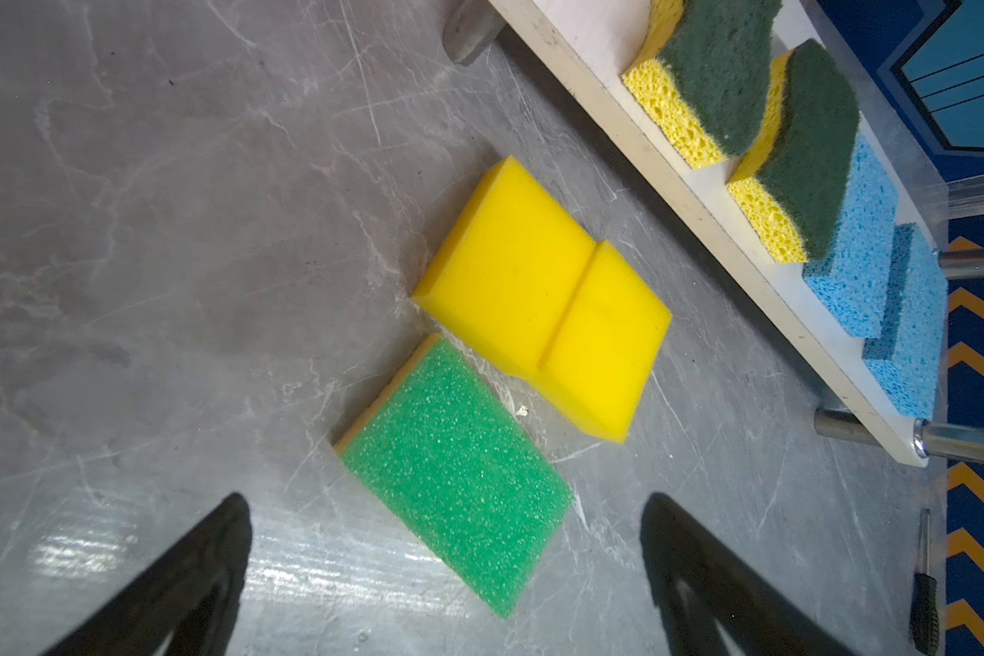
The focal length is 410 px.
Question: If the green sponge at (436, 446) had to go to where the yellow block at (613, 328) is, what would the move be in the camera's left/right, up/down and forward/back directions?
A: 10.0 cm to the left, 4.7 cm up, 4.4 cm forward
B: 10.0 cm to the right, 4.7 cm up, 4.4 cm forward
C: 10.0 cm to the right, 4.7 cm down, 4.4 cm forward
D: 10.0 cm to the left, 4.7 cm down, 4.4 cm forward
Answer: B

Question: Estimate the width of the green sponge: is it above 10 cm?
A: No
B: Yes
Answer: A

